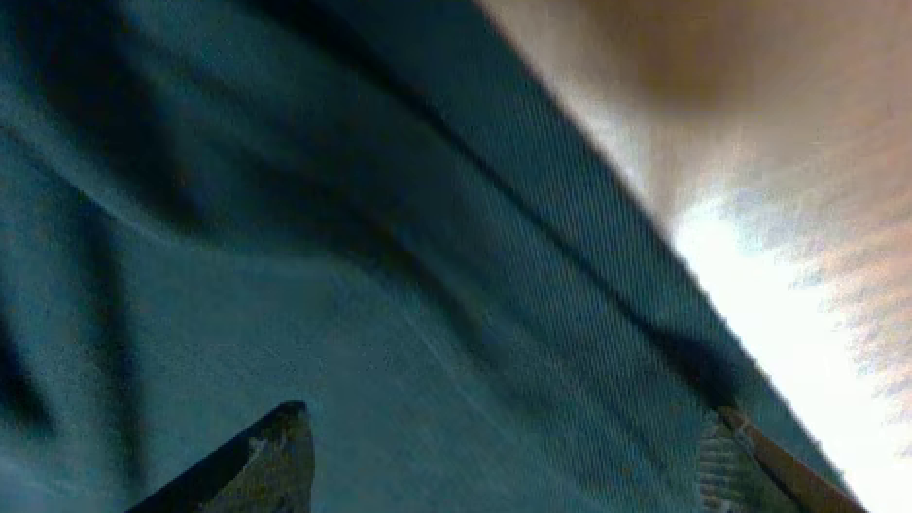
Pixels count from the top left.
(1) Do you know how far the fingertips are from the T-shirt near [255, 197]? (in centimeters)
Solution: 6.8 cm.
